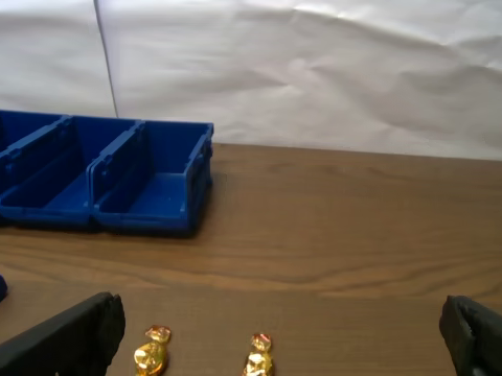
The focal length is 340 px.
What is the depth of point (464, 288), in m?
0.338
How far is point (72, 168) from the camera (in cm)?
45.6
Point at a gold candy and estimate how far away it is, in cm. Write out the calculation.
Position in the image: (152, 355)
Endpoints: (135, 350), (166, 350)
Span in pixels = 166 - 135 = 31 px
True span ~ 2.2 cm
Depth = focal length * true span / span in pixels = 340 * 2.2 / 31 = 24.1 cm
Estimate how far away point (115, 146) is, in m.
0.380
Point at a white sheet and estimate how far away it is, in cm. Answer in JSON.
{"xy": [465, 78], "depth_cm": 55.7}
